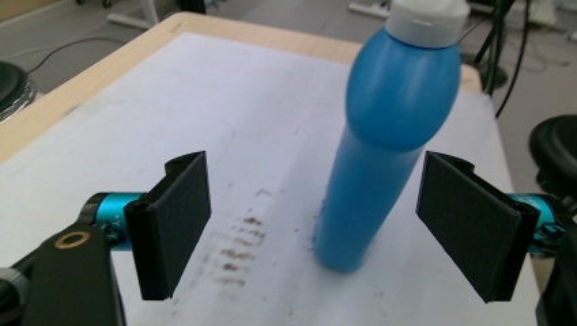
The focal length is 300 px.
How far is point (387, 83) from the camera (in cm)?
12.3
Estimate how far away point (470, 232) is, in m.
0.080
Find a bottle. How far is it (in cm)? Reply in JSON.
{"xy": [406, 71], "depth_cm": 11.9}
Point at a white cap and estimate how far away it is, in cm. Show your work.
Location: (425, 22)
Edge pixels: (387, 23), (463, 23)
Apparent span = 463 - 387 = 76 px
Real span: about 2.8 cm
Depth = focal length * real span / apparent span = 300 * 2.8 / 76 = 11.1 cm
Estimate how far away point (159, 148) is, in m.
0.318
